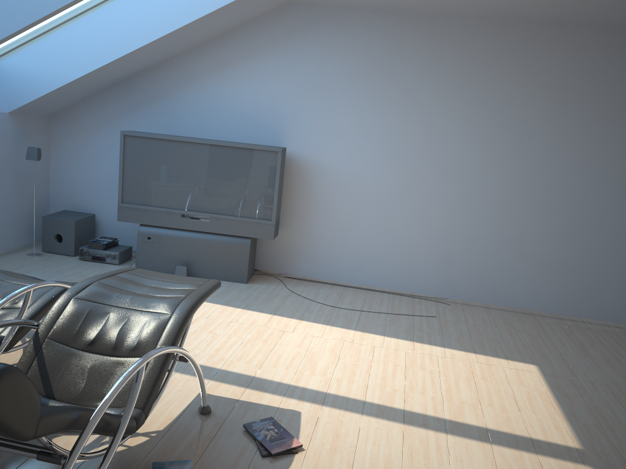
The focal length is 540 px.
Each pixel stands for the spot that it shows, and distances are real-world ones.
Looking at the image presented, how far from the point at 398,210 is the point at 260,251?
161cm

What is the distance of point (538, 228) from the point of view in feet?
18.2

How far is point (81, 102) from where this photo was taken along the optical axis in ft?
20.3

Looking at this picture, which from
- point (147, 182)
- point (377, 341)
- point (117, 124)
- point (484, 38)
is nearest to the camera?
point (377, 341)

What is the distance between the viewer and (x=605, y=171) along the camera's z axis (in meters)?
5.33

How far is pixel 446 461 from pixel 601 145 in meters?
3.82

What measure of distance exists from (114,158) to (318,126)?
2.42 m

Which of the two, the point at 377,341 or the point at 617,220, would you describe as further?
the point at 617,220

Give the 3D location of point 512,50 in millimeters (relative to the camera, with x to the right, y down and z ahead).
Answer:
(1950, -1795, 5296)

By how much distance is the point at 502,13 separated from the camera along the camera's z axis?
5.21 metres

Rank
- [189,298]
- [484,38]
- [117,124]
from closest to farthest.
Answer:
[189,298] → [484,38] → [117,124]

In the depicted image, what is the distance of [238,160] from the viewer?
5.53 meters

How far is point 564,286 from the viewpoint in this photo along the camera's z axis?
5585mm

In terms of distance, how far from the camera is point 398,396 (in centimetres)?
358

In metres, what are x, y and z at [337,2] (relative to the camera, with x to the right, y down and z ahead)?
(0.24, -2.34, 5.47)

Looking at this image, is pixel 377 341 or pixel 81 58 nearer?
pixel 377 341

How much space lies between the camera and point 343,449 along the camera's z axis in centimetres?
291

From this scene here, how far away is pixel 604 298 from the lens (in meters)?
5.53

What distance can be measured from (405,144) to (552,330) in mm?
2344

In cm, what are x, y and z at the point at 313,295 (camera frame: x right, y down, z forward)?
(1, 62, 556)

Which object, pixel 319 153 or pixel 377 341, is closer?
pixel 377 341

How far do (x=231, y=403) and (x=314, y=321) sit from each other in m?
1.64

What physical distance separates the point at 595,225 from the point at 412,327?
220 centimetres
